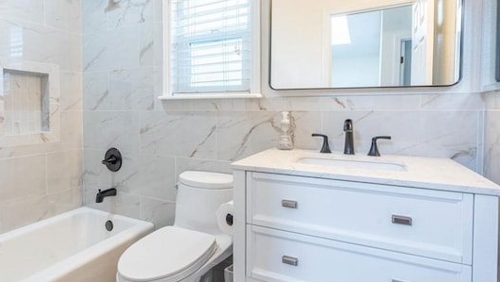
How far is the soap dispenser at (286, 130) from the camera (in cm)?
151.4
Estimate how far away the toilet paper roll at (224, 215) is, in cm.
146.1
